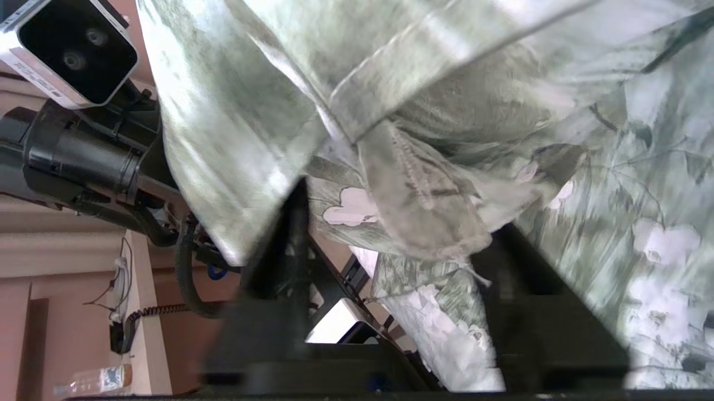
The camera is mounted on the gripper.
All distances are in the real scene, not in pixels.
The Euclidean distance from pixel 141,298 to pixel 677,175 measures 1.37 m.
The Euclidean distance from pixel 642,320 to pixel 144,352 measures 1.20 m.
The Euclidean distance from pixel 114,286 to pixel 543,218 measures 1.59 m.
